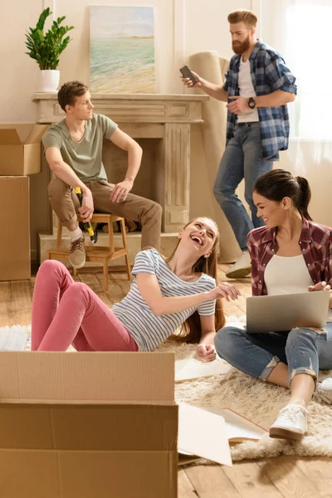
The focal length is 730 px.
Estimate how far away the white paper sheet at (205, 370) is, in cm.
273.8
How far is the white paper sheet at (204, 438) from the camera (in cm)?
192.8
